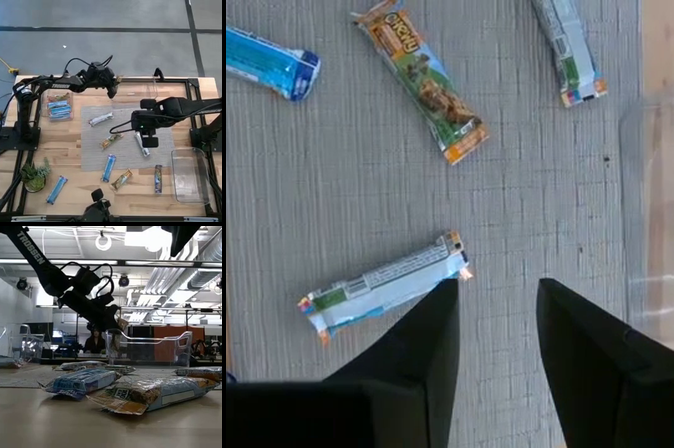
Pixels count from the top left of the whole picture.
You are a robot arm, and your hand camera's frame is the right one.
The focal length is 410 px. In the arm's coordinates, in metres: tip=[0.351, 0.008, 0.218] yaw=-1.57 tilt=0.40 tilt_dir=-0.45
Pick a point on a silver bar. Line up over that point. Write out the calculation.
Silver bar: at (385, 285)
Going straight down, the gripper lands at: (423, 247)
Offset right in the image ≈ -0.030 m
Offset up in the image ≈ -0.028 m
Image right, in the arm's axes = (cos(yaw), sin(yaw)) = (cos(-1.57), sin(-1.57)) = (0.001, -1.000)
Image up, in the arm's axes = (-sin(yaw), cos(yaw)) = (1.000, 0.001)
Move = offset right × image right + offset up × image up = -0.030 × (0.001, -1.000) + (-0.028) × (1.000, 0.001) = (-0.028, 0.030) m
Goal = tip + move = (0.351, 0.008) + (-0.028, 0.030) = (0.323, 0.038) m
Length of the move = √((-0.028)² + 0.030²) = 0.041 m
Lined up before the move (within 0.02 m)? 0.041 ≥ 0.02, so no
